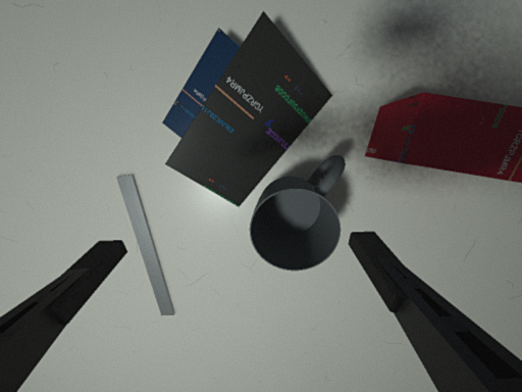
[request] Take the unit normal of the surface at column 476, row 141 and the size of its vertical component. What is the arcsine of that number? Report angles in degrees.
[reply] approximately 90°
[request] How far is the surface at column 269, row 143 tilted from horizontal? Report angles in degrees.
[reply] approximately 20°
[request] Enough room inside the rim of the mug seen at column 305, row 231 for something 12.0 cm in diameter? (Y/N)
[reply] N
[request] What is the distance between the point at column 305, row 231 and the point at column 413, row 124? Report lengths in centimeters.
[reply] approximately 13.2 cm
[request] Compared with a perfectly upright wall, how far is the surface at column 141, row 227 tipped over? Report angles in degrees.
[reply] approximately 89°
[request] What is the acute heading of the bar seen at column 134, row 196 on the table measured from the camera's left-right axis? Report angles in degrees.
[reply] approximately 83°
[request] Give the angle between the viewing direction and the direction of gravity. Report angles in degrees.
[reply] approximately 17°
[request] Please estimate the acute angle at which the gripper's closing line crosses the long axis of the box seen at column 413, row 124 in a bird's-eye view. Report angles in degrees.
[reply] approximately 11°
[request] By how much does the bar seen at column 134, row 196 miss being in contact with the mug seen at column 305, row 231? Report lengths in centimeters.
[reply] approximately 13.5 cm
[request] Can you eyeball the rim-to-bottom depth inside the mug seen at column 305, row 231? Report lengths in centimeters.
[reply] approximately 6.0 cm
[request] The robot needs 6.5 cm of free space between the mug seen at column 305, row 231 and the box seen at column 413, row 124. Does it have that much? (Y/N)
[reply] N
